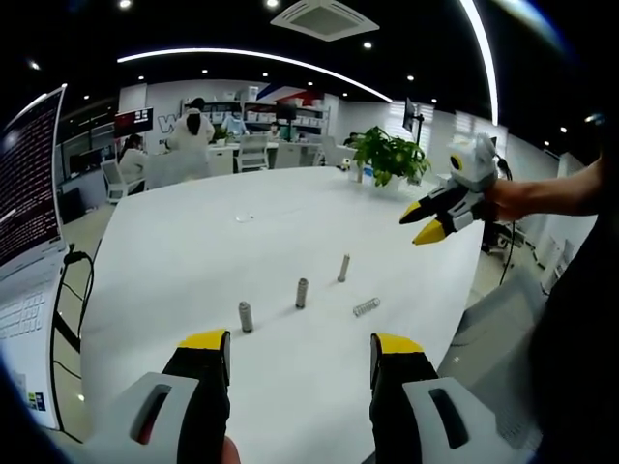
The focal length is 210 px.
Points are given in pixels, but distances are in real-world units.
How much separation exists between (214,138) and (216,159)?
3.024 feet

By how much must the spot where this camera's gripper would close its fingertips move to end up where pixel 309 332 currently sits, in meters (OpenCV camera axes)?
(0.004, 0.075, 0.165)

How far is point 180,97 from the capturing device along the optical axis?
12.206ft

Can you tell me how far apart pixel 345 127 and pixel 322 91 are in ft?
5.34

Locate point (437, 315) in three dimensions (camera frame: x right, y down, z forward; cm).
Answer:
(25.2, 14.2, 31.1)

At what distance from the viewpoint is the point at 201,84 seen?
385.0 centimetres

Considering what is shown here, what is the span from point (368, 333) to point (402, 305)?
102 mm

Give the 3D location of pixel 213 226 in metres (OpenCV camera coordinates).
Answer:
(-0.255, -0.040, 0.527)

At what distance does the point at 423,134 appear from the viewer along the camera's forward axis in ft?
14.88

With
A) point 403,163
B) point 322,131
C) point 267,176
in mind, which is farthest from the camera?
point 322,131

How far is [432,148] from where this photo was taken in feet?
14.43

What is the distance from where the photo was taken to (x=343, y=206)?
75.1 cm

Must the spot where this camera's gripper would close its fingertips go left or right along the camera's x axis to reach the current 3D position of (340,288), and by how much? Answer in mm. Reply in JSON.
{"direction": "right", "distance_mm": 63}

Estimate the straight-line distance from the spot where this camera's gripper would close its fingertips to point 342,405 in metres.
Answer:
0.16

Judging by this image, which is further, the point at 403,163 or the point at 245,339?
the point at 403,163

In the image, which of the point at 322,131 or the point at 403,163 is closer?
the point at 403,163

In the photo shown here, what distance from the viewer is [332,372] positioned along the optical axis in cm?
22.5

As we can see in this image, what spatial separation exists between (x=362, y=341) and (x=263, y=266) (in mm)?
238

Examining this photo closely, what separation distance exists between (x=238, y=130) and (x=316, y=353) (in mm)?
4593

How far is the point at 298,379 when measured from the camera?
0.21 meters

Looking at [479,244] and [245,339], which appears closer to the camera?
[245,339]

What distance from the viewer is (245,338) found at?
0.26 m

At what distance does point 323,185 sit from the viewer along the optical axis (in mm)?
1002

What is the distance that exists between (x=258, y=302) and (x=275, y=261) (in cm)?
11.8

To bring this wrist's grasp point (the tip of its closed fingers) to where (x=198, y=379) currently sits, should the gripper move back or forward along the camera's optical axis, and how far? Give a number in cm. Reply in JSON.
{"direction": "back", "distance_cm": 6.3}

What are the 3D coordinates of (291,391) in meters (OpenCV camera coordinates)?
(-0.016, 0.181, 0.198)

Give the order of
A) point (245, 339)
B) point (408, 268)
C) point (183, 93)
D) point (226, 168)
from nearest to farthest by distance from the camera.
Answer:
point (245, 339) < point (408, 268) < point (226, 168) < point (183, 93)
